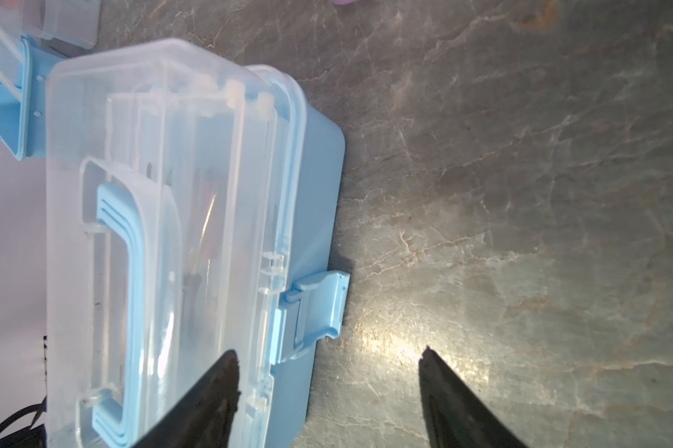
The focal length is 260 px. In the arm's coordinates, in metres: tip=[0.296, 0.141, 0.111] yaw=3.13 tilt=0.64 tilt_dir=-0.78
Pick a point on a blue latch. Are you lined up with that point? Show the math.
Blue latch: pixel (308, 312)
Where the gripper would land, going straight down: (394, 294)
Error right in the picture ≈ -0.048 m
Error up in the picture ≈ -0.009 m
Picture right, in the arm's axes = (cos(yaw), sin(yaw)) = (cos(3.13), sin(3.13)) = (-1.000, 0.012)
Picture up, in the arm's axes = (-sin(yaw), cos(yaw)) = (-0.012, -1.000)
Move = error right × picture right + error up × picture up = -0.048 × (-1.000, 0.012) + (-0.009) × (-0.012, -1.000) = (0.048, 0.008) m
New position = tip + move = (0.296, 0.141) + (0.048, 0.008) = (0.344, 0.149) m
Distance to move = √(0.048² + 0.008²) = 0.049 m
Lined up (within 0.02 m)? 0.049 ≥ 0.02, so no
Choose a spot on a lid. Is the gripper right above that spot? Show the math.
Lid: pixel (177, 130)
Where the gripper would land, going straight down: (394, 294)
Error right in the picture ≈ -0.055 m
Error up in the picture ≈ 0.083 m
Picture right, in the arm's axes = (cos(yaw), sin(yaw)) = (cos(3.13), sin(3.13)) = (-1.000, 0.012)
Picture up, in the arm's axes = (-sin(yaw), cos(yaw)) = (-0.012, -1.000)
Move = error right × picture right + error up × picture up = -0.055 × (-1.000, 0.012) + 0.083 × (-0.012, -1.000) = (0.054, -0.084) m
New position = tip + move = (0.296, 0.141) + (0.054, -0.084) = (0.350, 0.057) m
Distance to move = √(0.054² + (-0.084)²) = 0.100 m
Lined up (within 0.02 m)? 0.100 ≥ 0.02, so no
